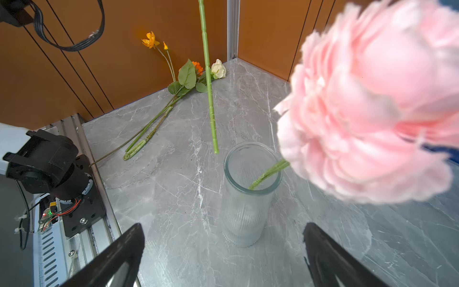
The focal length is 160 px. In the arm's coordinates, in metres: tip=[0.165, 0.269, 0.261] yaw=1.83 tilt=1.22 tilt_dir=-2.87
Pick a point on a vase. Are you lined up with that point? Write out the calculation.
Vase: pixel (236, 201)
Where the gripper would land if lowered straight down: (227, 275)
Error right in the image ≈ 0.015 m
Error up in the image ≈ 0.052 m
Image right, in the arm's axes = (cos(yaw), sin(yaw)) = (cos(1.83), sin(1.83)) = (-0.256, 0.967)
Image up, in the arm's axes = (-sin(yaw), cos(yaw)) = (-0.967, -0.256)
Move = error right × image right + error up × image up = 0.015 × (-0.256, 0.967) + 0.052 × (-0.967, -0.256) = (-0.054, 0.001) m
New position = tip + move = (0.165, 0.269) + (-0.054, 0.001) = (0.111, 0.270) m
Distance to move = √((-0.054)² + 0.001²) = 0.054 m
Lined up (within 0.02 m)? 0.054 ≥ 0.02, so no
